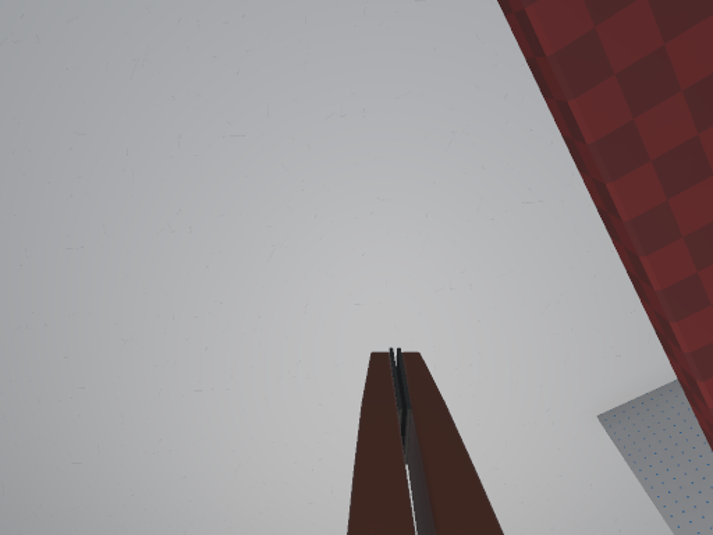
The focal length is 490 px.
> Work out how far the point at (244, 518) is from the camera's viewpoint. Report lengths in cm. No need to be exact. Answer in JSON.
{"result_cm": 121}
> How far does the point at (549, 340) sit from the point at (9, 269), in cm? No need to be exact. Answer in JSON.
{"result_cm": 109}
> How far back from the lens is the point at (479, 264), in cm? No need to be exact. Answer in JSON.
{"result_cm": 95}
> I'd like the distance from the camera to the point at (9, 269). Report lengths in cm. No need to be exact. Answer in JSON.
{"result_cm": 97}
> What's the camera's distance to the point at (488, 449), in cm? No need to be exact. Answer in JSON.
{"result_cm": 112}
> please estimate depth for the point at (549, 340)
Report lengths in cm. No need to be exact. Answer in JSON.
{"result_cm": 101}
